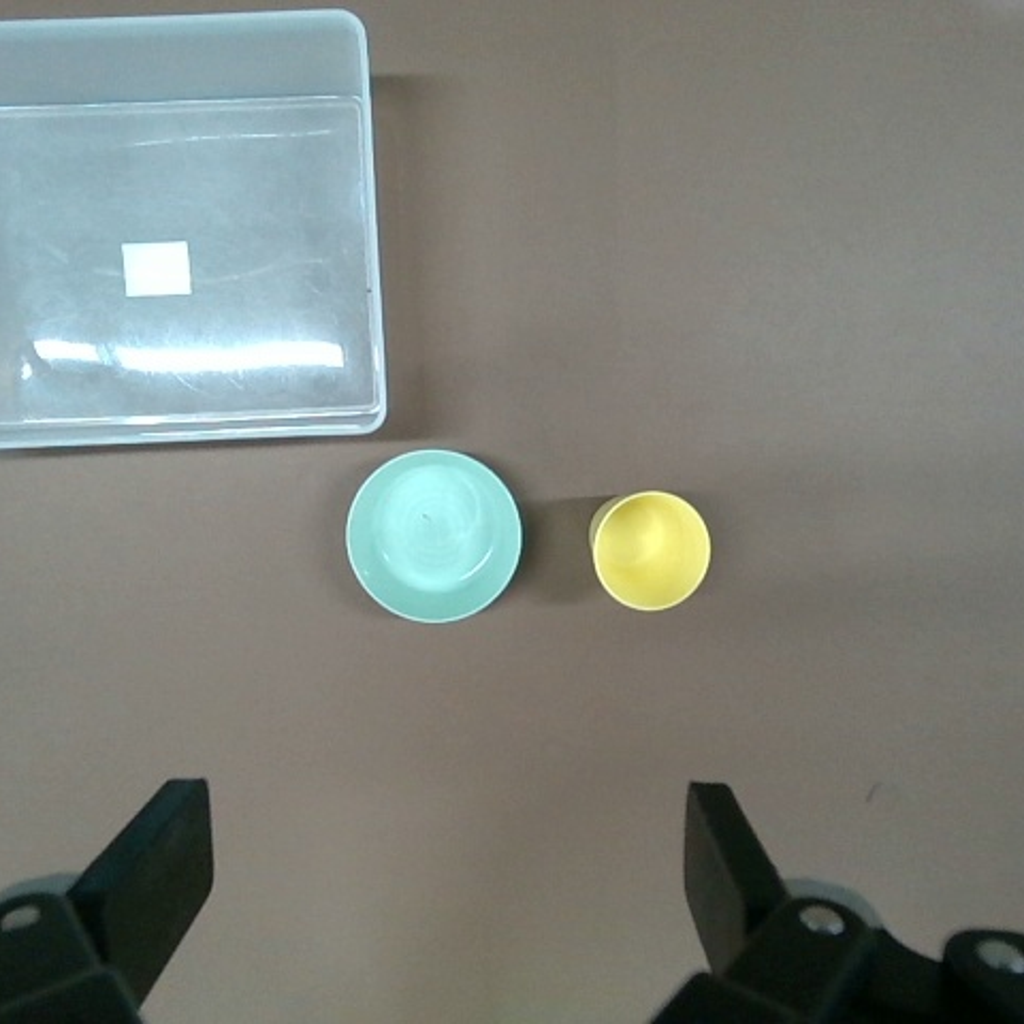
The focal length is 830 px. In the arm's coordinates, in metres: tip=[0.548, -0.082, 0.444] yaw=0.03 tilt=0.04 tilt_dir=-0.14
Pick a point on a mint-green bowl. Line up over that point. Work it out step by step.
Mint-green bowl: at (434, 536)
Going straight down, the gripper lands at: (463, 548)
Gap right in the image ≈ -0.021 m
Gap up in the image ≈ 0.010 m
Image right, in the arm's axes = (cos(yaw), sin(yaw)) = (cos(0.03), sin(0.03)) = (1.000, 0.030)
Image up, in the arm's axes = (-sin(yaw), cos(yaw)) = (-0.030, 1.000)
Move = gap right × image right + gap up × image up = -0.021 × (1.000, 0.030) + 0.010 × (-0.030, 1.000) = (-0.021, 0.009) m
Target = tip + move = (0.548, -0.082) + (-0.021, 0.009) = (0.527, -0.073) m
Distance to move = √((-0.021)² + 0.009²) = 0.023 m
Already lined up (within 0.02 m)? 0.023 ≥ 0.02, so no
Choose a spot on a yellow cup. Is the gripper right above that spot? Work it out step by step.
Yellow cup: at (651, 549)
Going straight down, the gripper lands at: (463, 548)
Gap right in the image ≈ 0.131 m
Gap up in the image ≈ 0.002 m
Image right, in the arm's axes = (cos(yaw), sin(yaw)) = (cos(0.03), sin(0.03)) = (1.000, 0.030)
Image up, in the arm's axes = (-sin(yaw), cos(yaw)) = (-0.030, 1.000)
Move = gap right × image right + gap up × image up = 0.131 × (1.000, 0.030) + 0.002 × (-0.030, 1.000) = (0.131, 0.006) m
Target = tip + move = (0.548, -0.082) + (0.131, 0.006) = (0.679, -0.076) m
Distance to move = √(0.131² + 0.006²) = 0.131 m
Lined up (within 0.02 m)? 0.131 ≥ 0.02, so no
